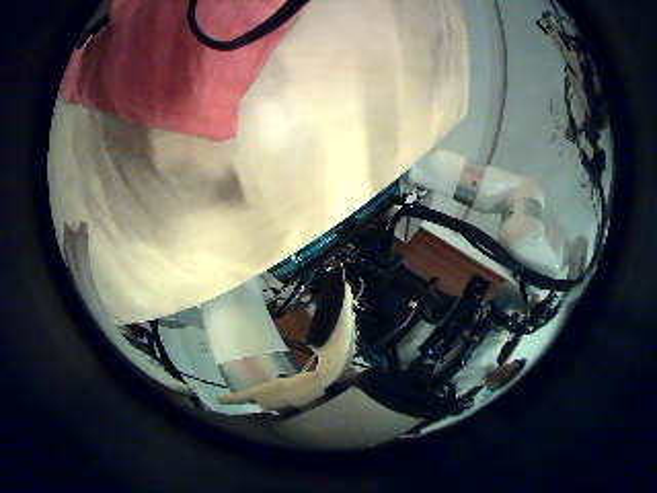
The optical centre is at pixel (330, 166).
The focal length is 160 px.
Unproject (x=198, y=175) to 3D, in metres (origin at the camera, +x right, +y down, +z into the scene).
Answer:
(-0.085, 0.006, 0.079)

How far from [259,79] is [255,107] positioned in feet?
0.060

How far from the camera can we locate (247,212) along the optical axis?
0.109 meters

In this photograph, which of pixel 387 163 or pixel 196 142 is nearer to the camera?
pixel 196 142

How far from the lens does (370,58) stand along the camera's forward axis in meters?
0.125

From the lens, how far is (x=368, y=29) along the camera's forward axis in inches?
4.37

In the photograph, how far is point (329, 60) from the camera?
4.11 inches

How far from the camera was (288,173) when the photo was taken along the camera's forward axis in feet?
0.393

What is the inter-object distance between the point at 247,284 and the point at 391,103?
29.6 centimetres

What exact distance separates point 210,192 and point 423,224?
1.704m

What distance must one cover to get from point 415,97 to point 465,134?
98.4cm

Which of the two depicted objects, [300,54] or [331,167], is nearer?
[300,54]

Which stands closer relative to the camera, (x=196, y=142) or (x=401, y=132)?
(x=196, y=142)

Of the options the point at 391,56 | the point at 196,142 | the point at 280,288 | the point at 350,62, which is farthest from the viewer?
the point at 280,288

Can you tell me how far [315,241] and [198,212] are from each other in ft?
0.640

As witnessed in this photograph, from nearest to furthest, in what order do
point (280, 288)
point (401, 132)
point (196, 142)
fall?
point (196, 142) → point (401, 132) → point (280, 288)

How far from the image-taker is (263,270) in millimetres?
139

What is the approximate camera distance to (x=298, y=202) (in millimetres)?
136

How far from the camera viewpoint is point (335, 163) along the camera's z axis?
0.145 meters

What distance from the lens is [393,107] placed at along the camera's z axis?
0.168 metres

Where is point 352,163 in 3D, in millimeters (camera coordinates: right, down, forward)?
(22, -3, 159)

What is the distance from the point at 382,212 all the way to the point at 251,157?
326 mm

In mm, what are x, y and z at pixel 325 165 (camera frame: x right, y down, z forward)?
(-5, -1, 139)
